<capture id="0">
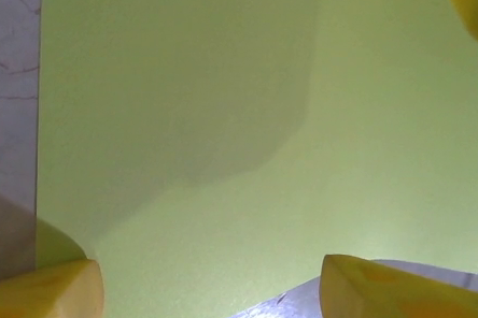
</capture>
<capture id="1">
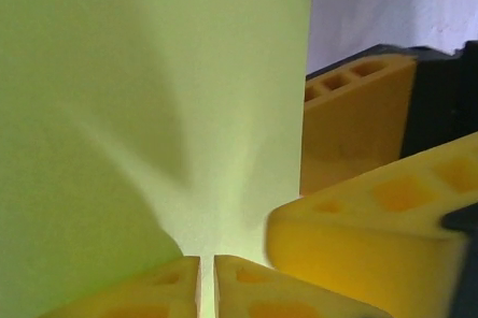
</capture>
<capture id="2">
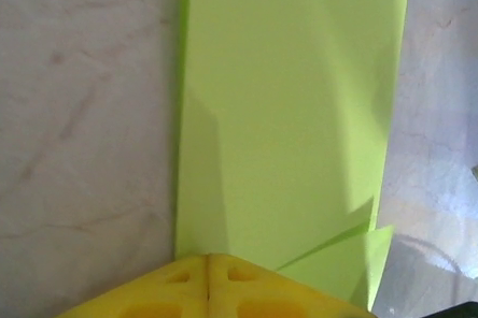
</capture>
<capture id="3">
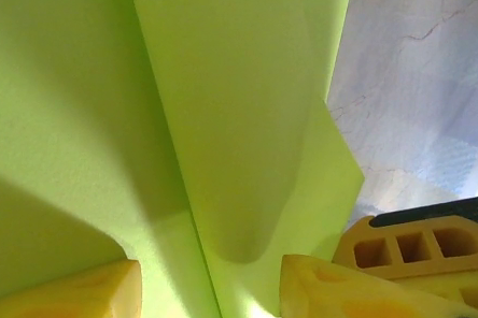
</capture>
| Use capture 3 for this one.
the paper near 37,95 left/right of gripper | left |
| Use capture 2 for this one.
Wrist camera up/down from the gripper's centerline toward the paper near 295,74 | up |
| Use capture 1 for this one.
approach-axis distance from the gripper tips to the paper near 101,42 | 22 millimeters |
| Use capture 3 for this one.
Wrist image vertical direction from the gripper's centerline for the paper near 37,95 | up |
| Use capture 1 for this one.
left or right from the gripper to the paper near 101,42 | left |
